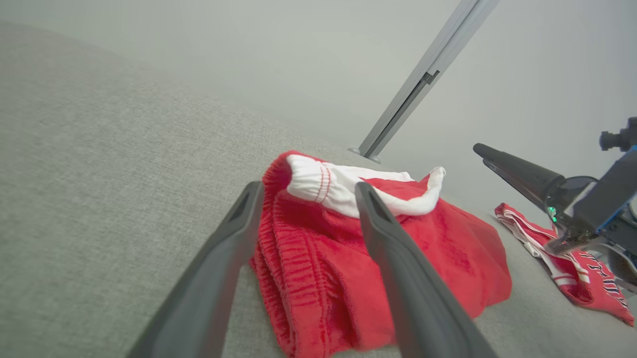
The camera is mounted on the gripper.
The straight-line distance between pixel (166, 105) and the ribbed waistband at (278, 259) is 20.7 centimetres.
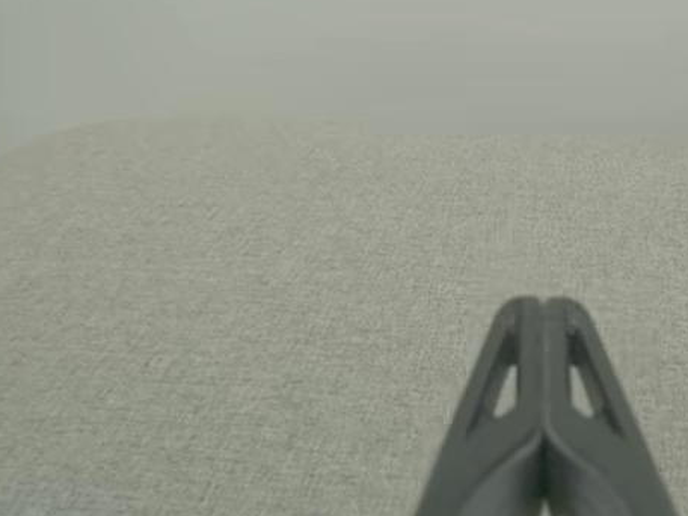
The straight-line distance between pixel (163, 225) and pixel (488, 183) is 15.1 centimetres.
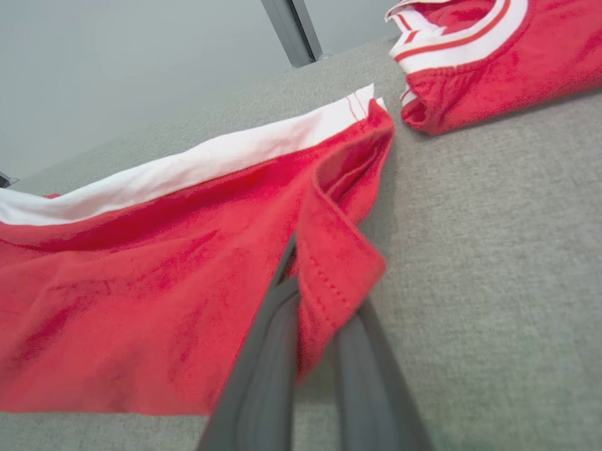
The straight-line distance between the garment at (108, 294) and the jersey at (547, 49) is 25.5 centimetres.
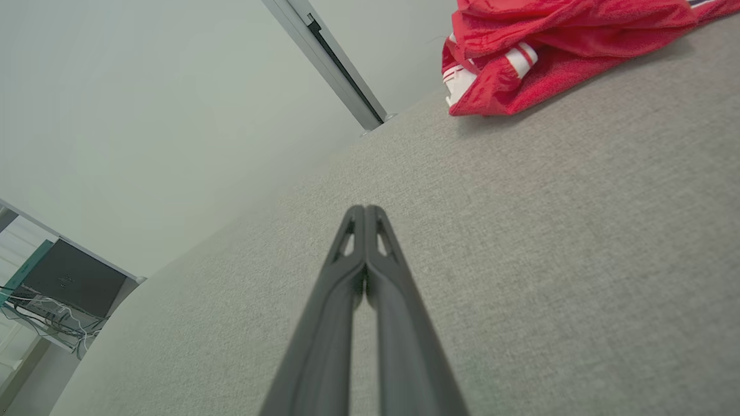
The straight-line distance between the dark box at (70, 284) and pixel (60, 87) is 164.2 centimetres.
